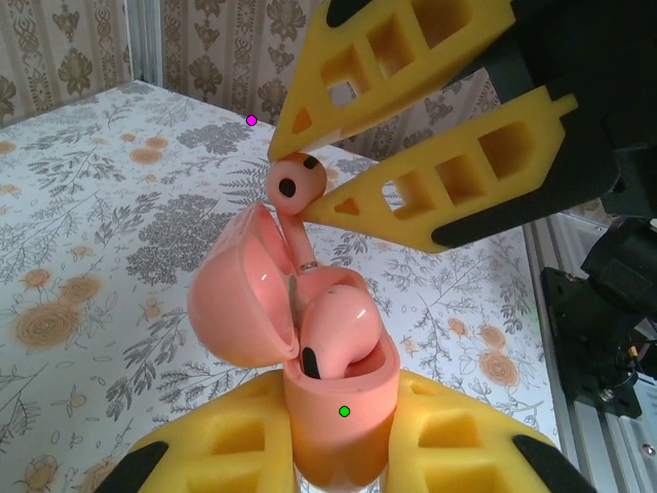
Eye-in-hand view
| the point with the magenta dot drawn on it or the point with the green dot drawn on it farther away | The point with the magenta dot drawn on it. |
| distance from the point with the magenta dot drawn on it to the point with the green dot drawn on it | 26.8 inches. |
